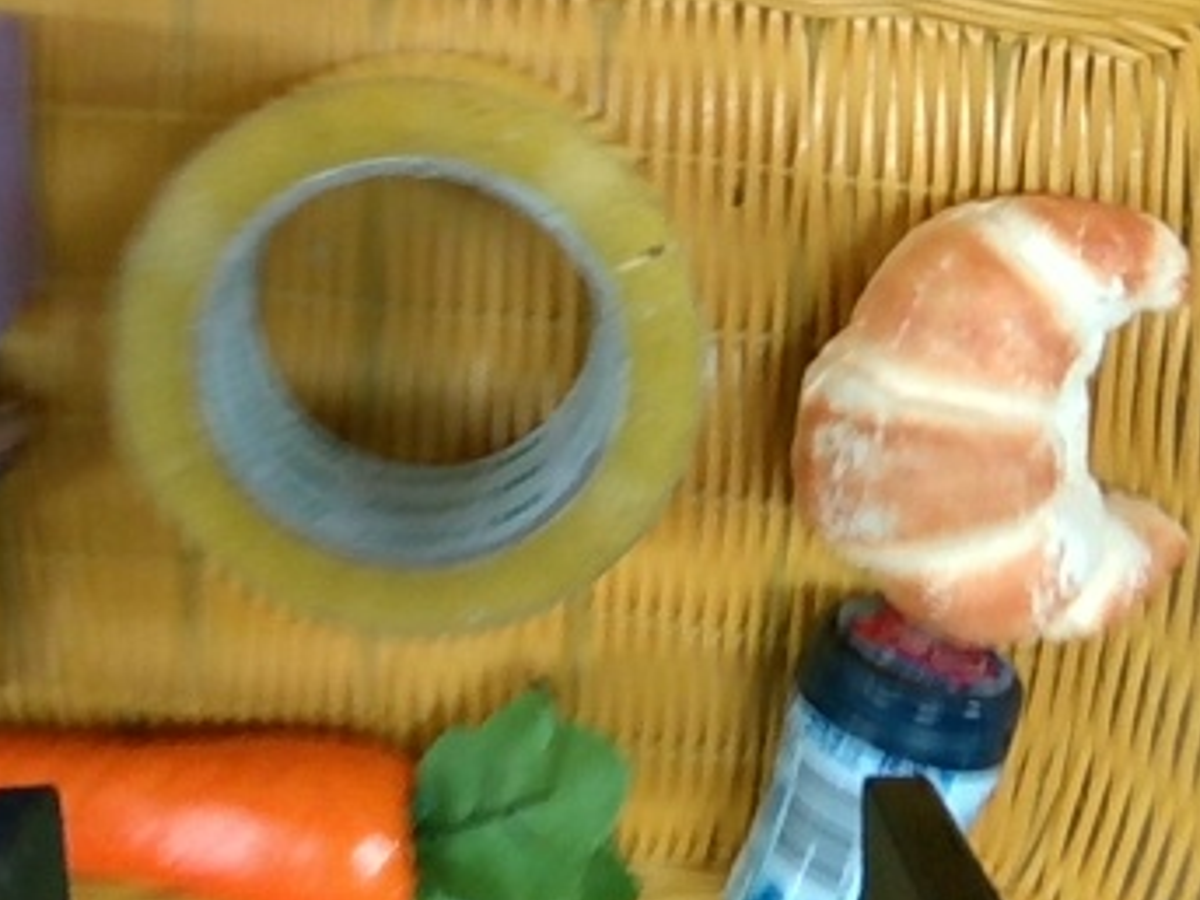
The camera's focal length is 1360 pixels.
Suppose the croissant is pushed on its right side, camera view. Does it slide toward the tape?
=> Yes
If crop_x is updated from the tape's center x to the croissant's center x, does the crop move toward the left or right?
=> Right
